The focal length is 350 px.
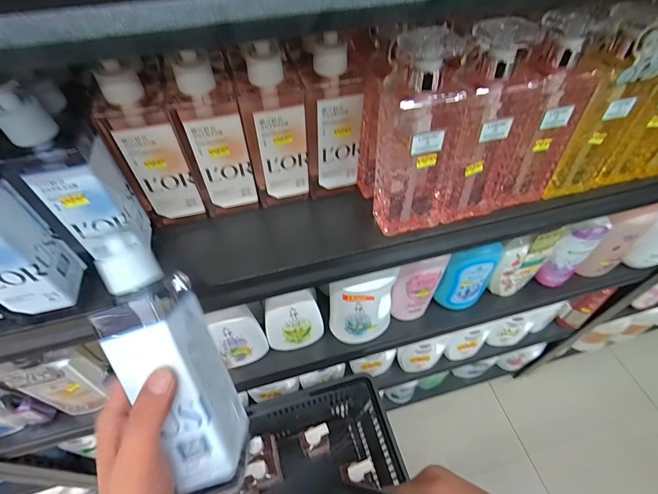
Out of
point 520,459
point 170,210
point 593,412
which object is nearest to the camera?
point 170,210

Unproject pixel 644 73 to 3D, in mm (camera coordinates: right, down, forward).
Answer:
(328, -180, 366)

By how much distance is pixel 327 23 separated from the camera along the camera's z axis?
0.722 feet

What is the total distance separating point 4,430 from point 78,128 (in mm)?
603

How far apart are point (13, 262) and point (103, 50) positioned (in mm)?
221

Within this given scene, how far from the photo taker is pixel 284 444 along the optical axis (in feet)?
3.297

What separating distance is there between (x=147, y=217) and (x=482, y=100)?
401mm

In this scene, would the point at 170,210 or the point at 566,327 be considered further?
the point at 566,327

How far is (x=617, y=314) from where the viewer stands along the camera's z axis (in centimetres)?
119.4

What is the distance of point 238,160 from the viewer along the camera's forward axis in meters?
0.412

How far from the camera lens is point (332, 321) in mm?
697

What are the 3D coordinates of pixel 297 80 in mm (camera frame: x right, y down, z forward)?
(-33, -175, 372)

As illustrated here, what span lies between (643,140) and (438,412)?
53.21 inches

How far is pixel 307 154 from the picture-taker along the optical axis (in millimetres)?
432

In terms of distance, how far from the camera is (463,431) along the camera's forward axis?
147.4 centimetres

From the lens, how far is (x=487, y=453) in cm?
143.4

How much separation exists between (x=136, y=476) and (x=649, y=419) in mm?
1971

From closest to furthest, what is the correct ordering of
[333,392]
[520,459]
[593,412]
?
[333,392] < [520,459] < [593,412]

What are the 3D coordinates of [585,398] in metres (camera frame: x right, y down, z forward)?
(1.107, 0.653, 1.524)

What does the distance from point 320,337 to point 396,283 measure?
189 mm

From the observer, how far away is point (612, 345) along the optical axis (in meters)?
1.474

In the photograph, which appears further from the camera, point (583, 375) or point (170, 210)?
point (583, 375)

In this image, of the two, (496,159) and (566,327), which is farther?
(566,327)
